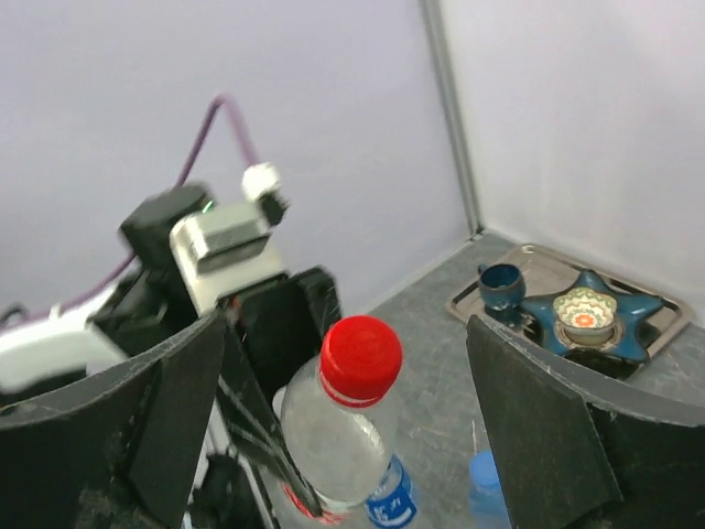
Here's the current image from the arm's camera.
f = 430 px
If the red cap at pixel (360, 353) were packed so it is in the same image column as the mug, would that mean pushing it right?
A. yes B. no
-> A.
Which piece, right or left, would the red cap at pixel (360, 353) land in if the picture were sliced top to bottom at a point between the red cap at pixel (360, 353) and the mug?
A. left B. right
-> A.
